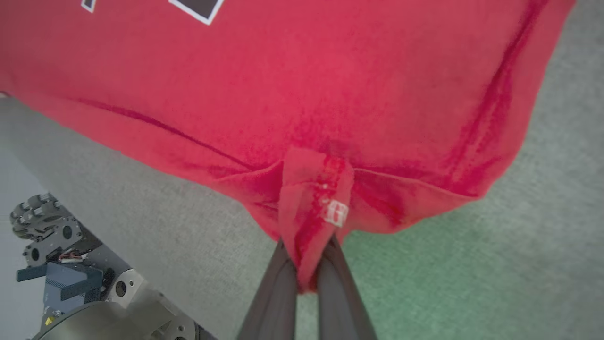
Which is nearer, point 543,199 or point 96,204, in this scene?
point 543,199

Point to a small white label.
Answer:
(336,212)

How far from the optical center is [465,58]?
0.10m

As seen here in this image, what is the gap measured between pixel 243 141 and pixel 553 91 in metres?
0.14

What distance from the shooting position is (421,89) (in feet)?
0.34

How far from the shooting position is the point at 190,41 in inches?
5.16

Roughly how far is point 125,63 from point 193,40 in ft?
0.18

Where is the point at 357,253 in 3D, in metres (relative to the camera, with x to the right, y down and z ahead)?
(0.028, 0.034, 0.119)

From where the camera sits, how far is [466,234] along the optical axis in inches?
4.10

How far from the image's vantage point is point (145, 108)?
0.14 m

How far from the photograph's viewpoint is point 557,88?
0.311 ft

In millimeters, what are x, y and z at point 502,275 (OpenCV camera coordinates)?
(90, 39, 101)

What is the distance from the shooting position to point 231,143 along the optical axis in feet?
0.42

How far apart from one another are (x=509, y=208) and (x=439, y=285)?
0.152 ft

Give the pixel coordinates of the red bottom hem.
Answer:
(313, 189)

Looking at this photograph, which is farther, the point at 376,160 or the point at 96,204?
the point at 96,204

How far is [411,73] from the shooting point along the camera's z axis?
0.341ft
